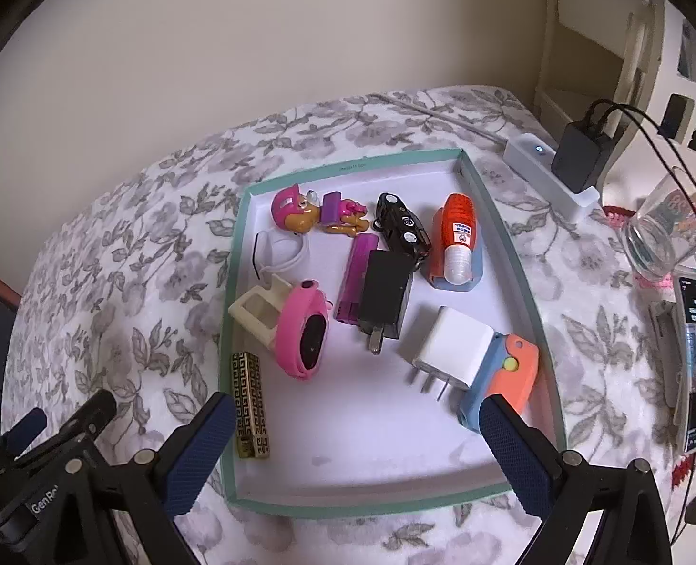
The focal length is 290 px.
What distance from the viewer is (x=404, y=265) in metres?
0.195

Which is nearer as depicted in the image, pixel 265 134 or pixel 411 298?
pixel 411 298

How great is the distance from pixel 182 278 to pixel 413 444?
0.927ft

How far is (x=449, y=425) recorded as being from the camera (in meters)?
0.175

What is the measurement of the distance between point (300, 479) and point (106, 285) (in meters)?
0.387

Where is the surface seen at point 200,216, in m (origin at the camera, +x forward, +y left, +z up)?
(0.334, 0.186, 0.086)

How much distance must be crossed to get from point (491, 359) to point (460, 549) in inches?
5.54

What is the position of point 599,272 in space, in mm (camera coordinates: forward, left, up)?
(203, -239, 16)

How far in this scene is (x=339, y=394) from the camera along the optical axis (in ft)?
0.658

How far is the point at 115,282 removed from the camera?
12.70 inches

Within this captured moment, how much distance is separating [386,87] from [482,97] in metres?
0.158

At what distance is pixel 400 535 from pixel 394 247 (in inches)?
8.57

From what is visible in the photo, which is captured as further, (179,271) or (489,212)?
(179,271)

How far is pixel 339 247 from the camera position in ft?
0.859

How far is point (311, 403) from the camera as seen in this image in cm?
20.1

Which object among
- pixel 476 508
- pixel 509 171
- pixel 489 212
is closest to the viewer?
pixel 476 508

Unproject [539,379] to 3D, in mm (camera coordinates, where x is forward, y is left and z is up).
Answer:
(165, -135, -66)

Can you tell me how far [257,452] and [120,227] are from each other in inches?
17.81

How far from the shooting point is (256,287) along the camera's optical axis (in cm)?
23.1

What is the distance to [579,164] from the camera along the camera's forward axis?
0.633 feet

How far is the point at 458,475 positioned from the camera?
15.6 cm

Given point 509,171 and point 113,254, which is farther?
point 113,254

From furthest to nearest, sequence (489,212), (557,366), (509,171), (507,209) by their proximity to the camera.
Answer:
(509,171), (507,209), (489,212), (557,366)
